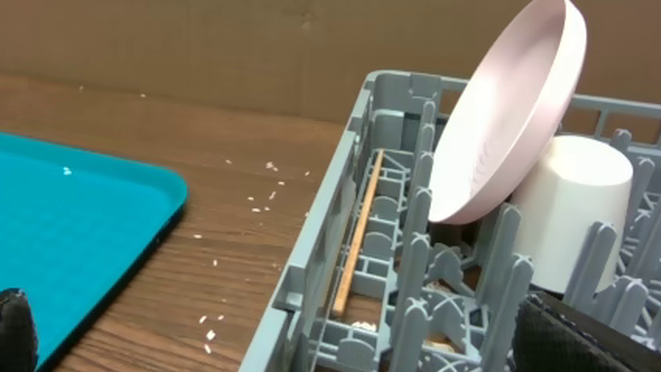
Is the gripper to the left of the wooden chopstick seen at (375, 173) in the image? Return a boolean.
True
Give the lateral move that would center the gripper on the white cup seen at (573, 192). (in centimetres)
Probably 17.9cm to the right.
